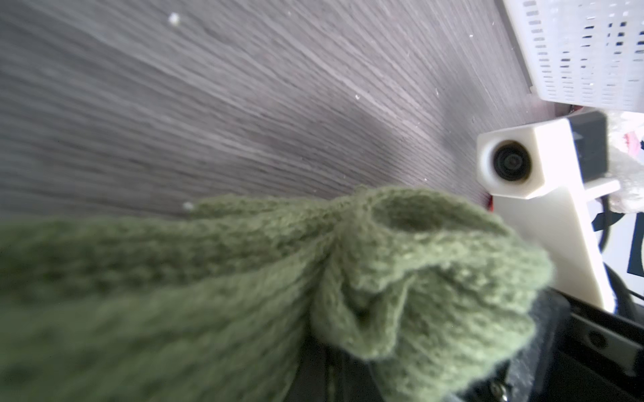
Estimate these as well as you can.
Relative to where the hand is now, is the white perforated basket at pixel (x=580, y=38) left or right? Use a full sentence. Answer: With respect to the fingers, the white perforated basket is located on the right.
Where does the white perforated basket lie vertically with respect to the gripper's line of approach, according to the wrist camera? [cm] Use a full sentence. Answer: For the arm to point straight at the white perforated basket, its up/down shift in the gripper's own frame is 11.1 centimeters up.
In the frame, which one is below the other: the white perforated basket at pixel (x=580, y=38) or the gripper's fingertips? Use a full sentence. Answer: In the frame, the gripper's fingertips are below the white perforated basket at pixel (x=580, y=38).
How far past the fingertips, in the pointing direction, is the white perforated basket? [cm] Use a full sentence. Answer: Only counting the approach direction, the white perforated basket is forward of the fingertip plane by 14.7 centimeters.
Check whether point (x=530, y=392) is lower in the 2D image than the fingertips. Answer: Yes.
